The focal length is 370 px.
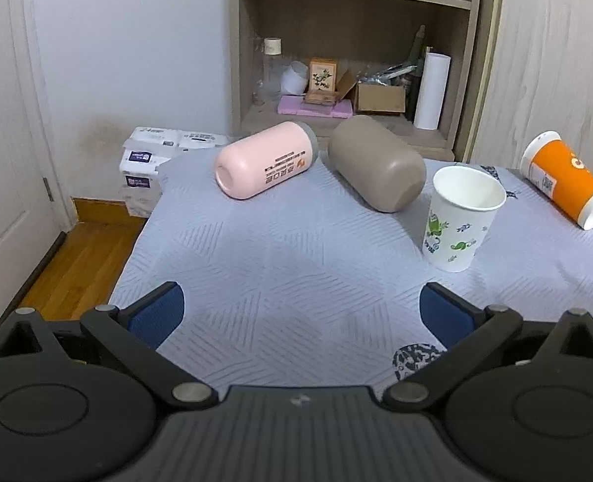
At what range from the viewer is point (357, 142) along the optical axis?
1.242 feet

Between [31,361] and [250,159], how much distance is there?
1.057 feet

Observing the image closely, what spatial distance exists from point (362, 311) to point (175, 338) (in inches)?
5.63

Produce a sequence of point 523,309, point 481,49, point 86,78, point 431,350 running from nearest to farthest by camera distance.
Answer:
point 431,350 → point 523,309 → point 481,49 → point 86,78

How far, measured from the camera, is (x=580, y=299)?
28.8cm

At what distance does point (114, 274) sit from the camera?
48.59 inches

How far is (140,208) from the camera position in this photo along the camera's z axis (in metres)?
0.98

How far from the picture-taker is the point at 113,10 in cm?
88.1

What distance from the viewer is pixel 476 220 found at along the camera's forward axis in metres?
0.28

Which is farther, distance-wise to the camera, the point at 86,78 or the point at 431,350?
the point at 86,78

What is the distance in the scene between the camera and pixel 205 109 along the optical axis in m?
1.10

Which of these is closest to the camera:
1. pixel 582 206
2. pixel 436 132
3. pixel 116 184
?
pixel 582 206

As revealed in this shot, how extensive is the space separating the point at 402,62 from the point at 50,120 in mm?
1249

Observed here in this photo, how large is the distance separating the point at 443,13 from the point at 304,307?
0.78m

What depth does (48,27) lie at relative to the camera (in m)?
0.89

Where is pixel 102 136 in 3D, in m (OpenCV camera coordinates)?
(-0.709, -0.363, 1.172)

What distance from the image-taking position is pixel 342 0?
0.79 meters

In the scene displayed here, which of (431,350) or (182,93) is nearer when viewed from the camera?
(431,350)

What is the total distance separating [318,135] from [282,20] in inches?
14.61

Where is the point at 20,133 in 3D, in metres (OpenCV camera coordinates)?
(-0.972, -0.343, 0.989)

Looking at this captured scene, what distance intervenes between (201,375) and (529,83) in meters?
0.74

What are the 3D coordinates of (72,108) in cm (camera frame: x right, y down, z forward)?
(-81.3, -45.5, 109.7)

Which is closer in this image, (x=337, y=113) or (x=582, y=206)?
(x=582, y=206)
